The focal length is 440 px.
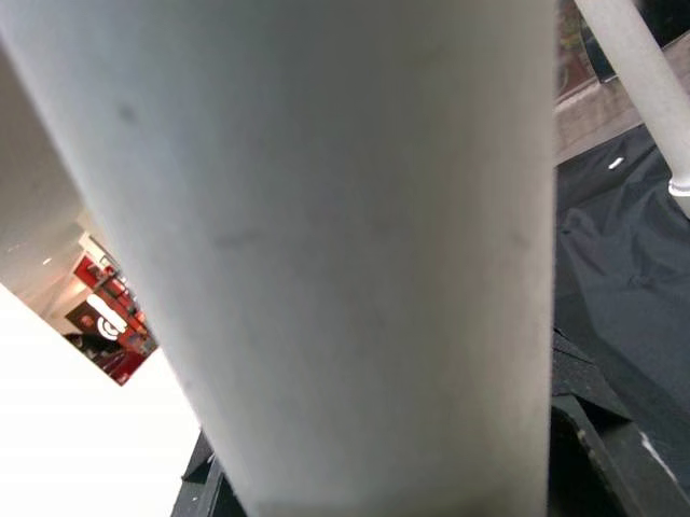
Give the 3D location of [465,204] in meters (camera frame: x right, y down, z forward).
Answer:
(0.012, -0.005, 0.044)

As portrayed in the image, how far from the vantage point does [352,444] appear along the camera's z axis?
0.053m

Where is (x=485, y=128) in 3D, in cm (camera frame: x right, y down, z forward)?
(1.4, -1.2, 4.2)

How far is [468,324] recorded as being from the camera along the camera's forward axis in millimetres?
49

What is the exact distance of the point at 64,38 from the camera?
0.038 metres

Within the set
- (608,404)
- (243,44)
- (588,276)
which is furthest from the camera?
(588,276)

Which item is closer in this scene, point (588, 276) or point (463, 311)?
point (463, 311)

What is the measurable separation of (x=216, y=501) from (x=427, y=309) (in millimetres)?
45

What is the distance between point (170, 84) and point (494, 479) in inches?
2.45

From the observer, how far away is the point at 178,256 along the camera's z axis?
0.046 meters

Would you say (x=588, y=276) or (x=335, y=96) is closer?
(x=335, y=96)

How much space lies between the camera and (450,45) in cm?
3.9

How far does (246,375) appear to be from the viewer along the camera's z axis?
0.166ft

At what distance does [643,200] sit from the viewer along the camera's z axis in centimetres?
61.2

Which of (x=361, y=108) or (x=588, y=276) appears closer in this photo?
(x=361, y=108)

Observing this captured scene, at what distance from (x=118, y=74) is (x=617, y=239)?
0.635 meters

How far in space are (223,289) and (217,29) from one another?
25mm

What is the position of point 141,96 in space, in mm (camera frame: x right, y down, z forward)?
(-18, -14, 38)

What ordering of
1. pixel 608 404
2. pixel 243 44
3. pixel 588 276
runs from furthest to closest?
pixel 588 276
pixel 608 404
pixel 243 44

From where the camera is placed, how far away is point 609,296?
1.524ft

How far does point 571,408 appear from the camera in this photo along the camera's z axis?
0.064m
